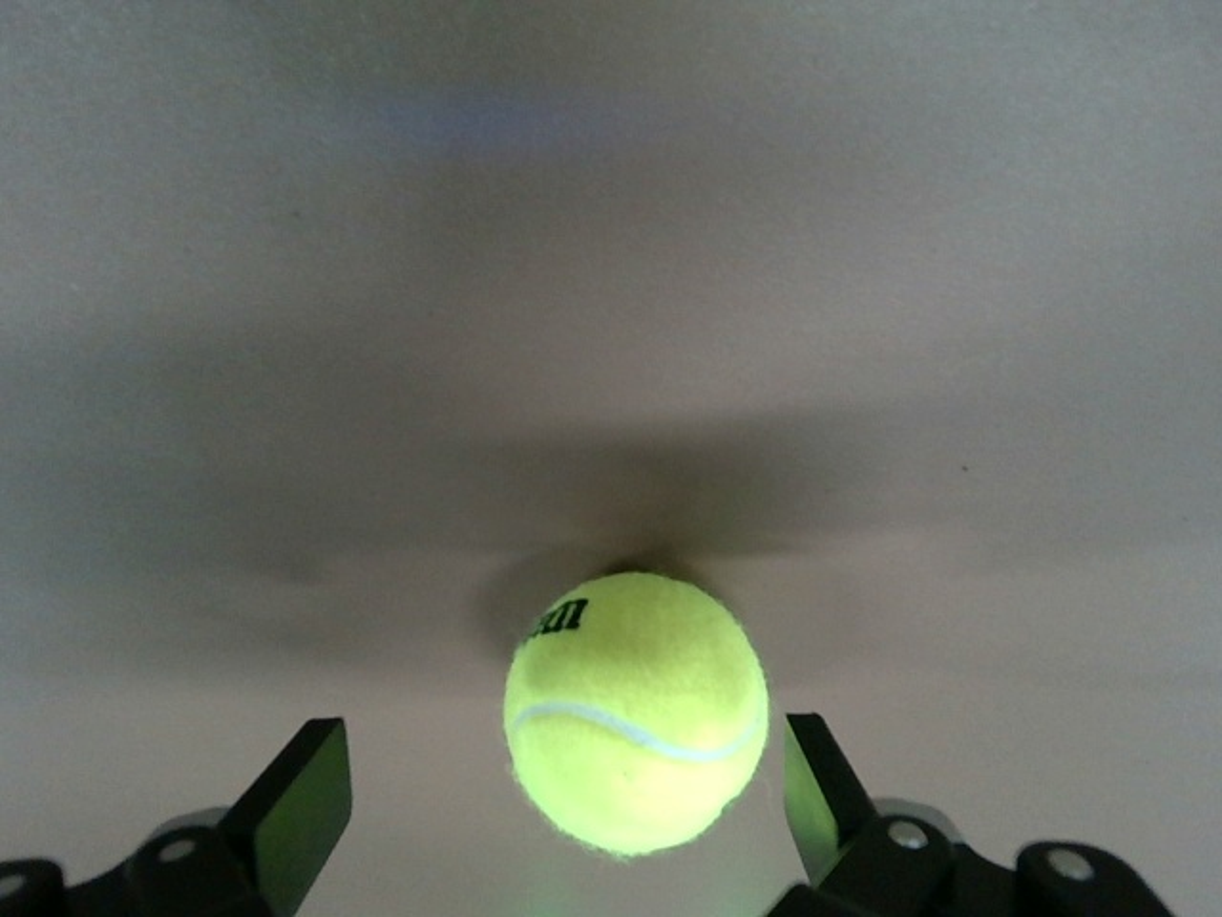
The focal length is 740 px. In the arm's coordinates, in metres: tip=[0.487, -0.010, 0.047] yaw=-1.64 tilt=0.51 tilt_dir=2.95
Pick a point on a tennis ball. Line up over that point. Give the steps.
Tennis ball: at (634, 688)
Going straight down, the gripper lands at: (568, 717)
Gap right in the picture ≈ 0.015 m
Gap up in the picture ≈ 0.005 m
Picture right, in the arm's axes = (cos(yaw), sin(yaw)) = (cos(-1.64), sin(-1.64)) = (-0.069, -0.998)
Picture up, in the arm's axes = (-sin(yaw), cos(yaw)) = (0.998, -0.069)
Move = gap right × picture right + gap up × picture up = 0.015 × (-0.069, -0.998) + 0.005 × (0.998, -0.069) = (0.004, -0.015) m
Target = tip + move = (0.487, -0.010) + (0.004, -0.015) = (0.491, -0.025) m
Distance to move = √(0.004² + (-0.015)²) = 0.016 m
Lined up already (within 0.02 m)? 0.016 < 0.02, so yes
